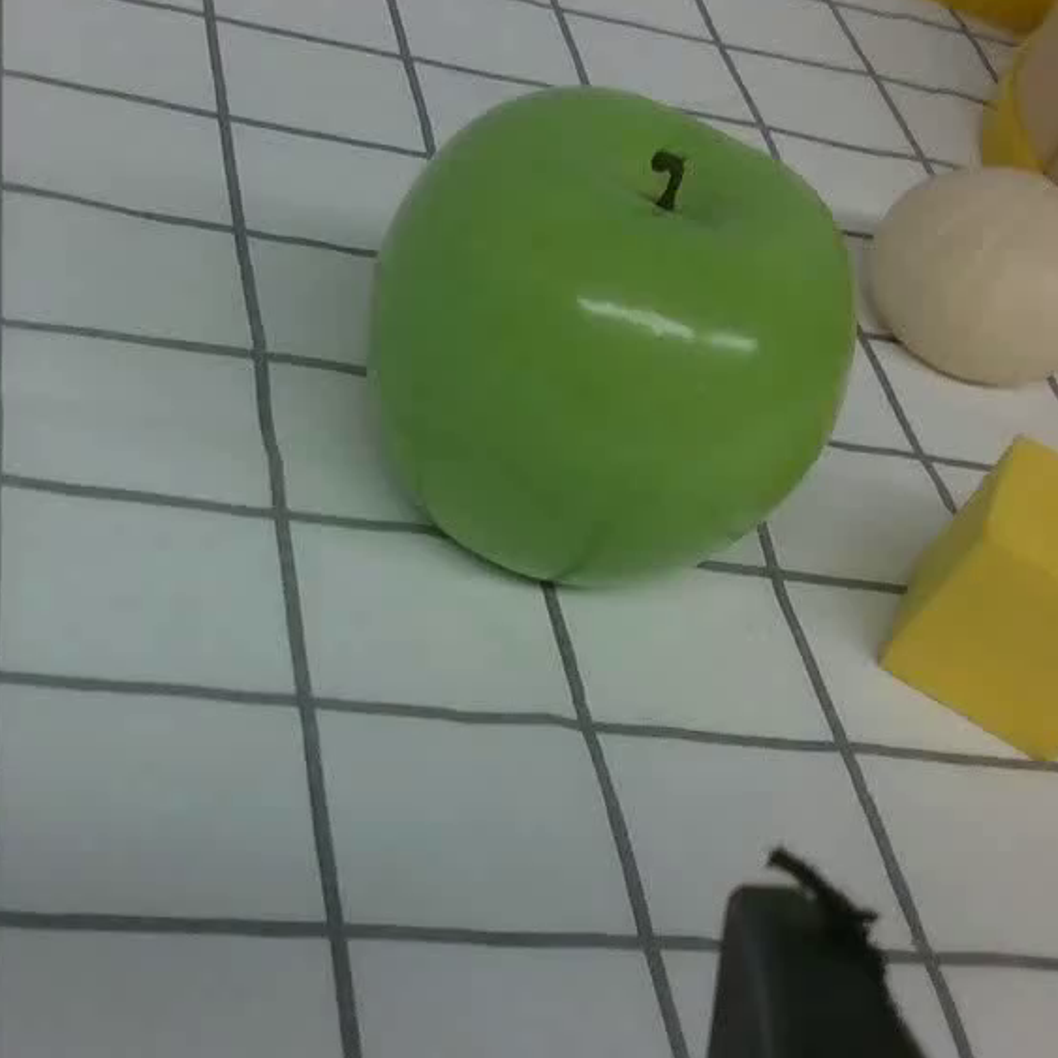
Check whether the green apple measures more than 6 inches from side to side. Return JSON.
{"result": false}
